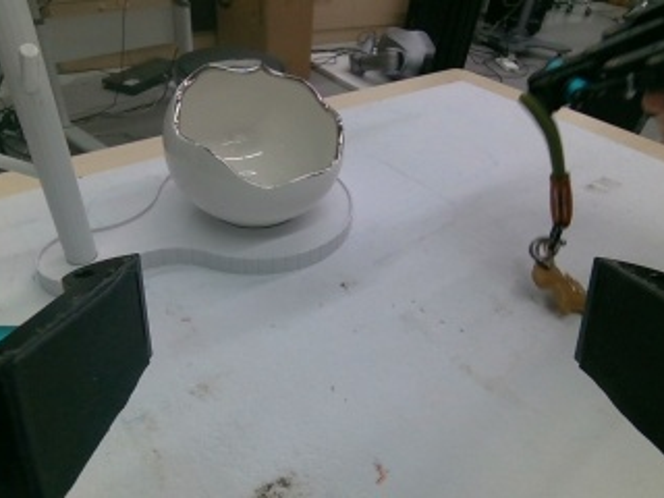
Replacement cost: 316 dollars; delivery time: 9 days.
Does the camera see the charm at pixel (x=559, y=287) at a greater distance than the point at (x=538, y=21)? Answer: No
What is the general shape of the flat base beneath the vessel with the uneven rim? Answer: Rounded, with curving edges
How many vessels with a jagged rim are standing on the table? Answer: One
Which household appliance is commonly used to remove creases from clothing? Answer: An iron
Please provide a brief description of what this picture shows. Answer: A white tabletop holds a pale vessel with a jagged silver rim on a flat stand, while a small brownish item on a green strap hangs at the right and dark gripper fingers frame the view.
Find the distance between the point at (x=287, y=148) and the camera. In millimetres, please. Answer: 381 millimeters
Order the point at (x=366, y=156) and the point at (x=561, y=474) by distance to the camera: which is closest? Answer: The point at (x=561, y=474)
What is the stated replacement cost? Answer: 316 dollars
